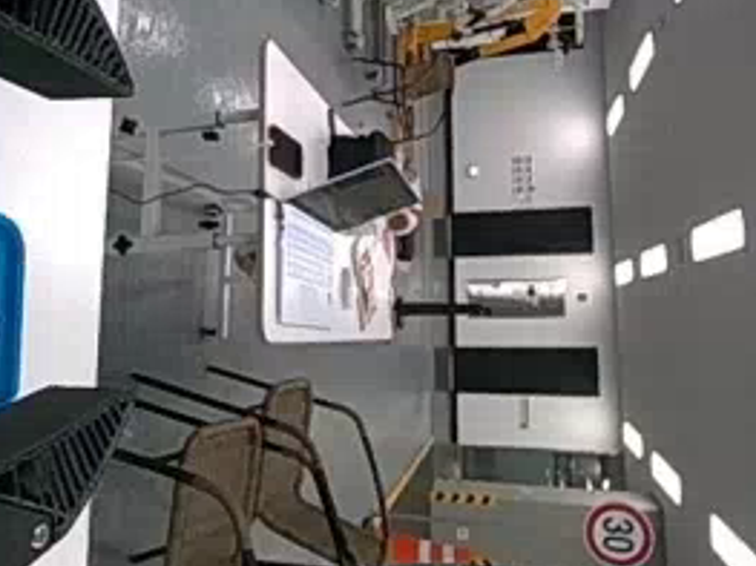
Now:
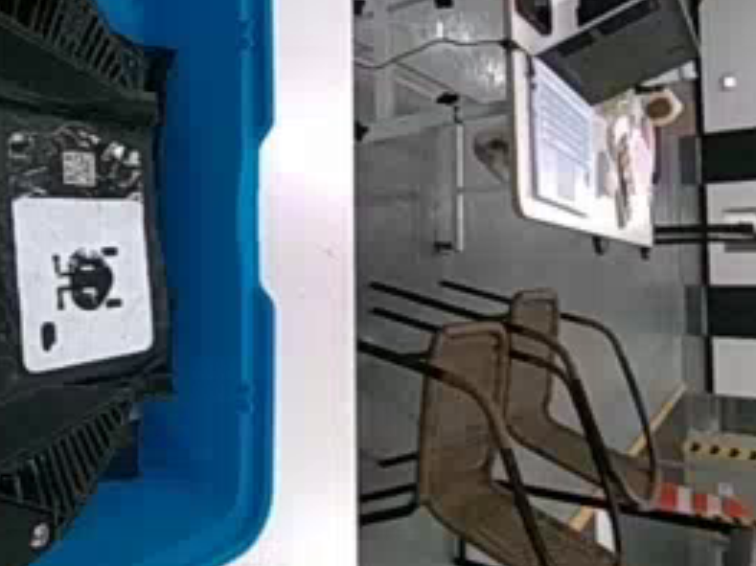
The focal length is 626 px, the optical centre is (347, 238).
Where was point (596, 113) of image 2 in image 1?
[341, 236]
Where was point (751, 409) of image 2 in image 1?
[486, 456]
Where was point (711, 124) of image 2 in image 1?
[459, 206]
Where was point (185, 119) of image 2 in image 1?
out of view
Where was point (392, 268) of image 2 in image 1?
[158, 359]
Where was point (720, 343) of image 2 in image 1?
[463, 397]
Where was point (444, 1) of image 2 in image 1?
[210, 136]
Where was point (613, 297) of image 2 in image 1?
[371, 364]
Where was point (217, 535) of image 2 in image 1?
out of view
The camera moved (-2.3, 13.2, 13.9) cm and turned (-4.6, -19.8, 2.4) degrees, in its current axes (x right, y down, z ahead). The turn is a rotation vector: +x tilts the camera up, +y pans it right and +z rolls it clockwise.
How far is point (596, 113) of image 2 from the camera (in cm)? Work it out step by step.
In image 1: (341, 236)
Lens distortion: small
Corrected for the turn = (341, 236) rotated by (4.6, 19.8, -2.4) degrees = (565, 179)
Disparity in y = 179 - 113 = 66 px
Pixels from centre = 179 - 238 = -59 px
Depth = (focal length * move down - pixels from centre * move ahead) / disparity = (626 * 13.2 - (-59) * 13.9) / 66 = (8263.2 - (-820.1)) / 66 = 9083.3 / 66 = 137.6 cm
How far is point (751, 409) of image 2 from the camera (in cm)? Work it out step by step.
In image 1: (486, 456)
Lens distortion: small
Corrected for the turn = (486, 456) rotated by (4.6, 19.8, -2.4) degrees = (745, 418)
Disparity in y = 418 - 409 = 9 px, too small to triangulate
Depth ≈ 744.6 cm
